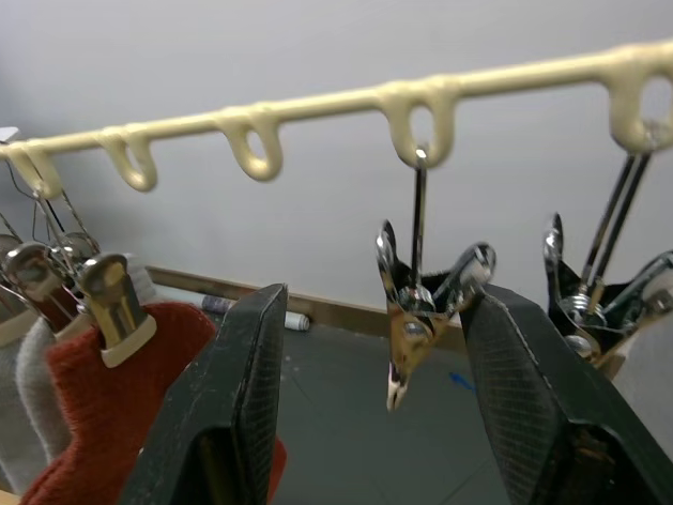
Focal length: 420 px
distance from camera to the point at x=549, y=350? Spell it out. Answer: three inches
How much distance lies between the point at x=193, y=383 and the point at x=654, y=448, point to point? Spell it out. Answer: three inches
Between the point at x=260, y=334 and the point at x=549, y=350, what's the distance? Spell it out. Answer: two inches
